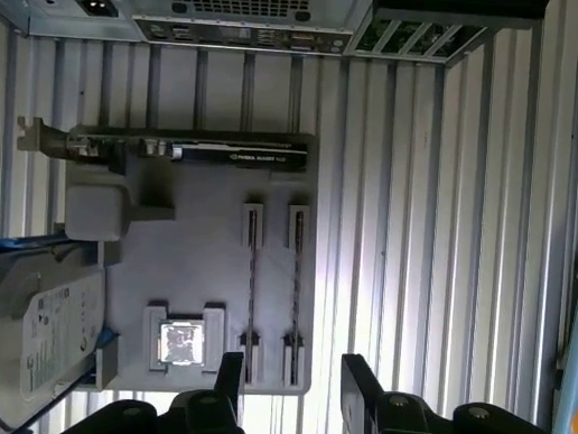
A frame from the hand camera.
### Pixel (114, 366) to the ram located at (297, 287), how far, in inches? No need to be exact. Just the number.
6

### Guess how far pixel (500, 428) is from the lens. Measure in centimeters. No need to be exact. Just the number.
10

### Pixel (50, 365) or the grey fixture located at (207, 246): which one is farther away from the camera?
grey fixture located at (207, 246)

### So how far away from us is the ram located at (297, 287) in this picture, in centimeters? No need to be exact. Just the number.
36

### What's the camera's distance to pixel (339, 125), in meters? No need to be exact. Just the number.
0.37

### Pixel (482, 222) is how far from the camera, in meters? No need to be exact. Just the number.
0.38

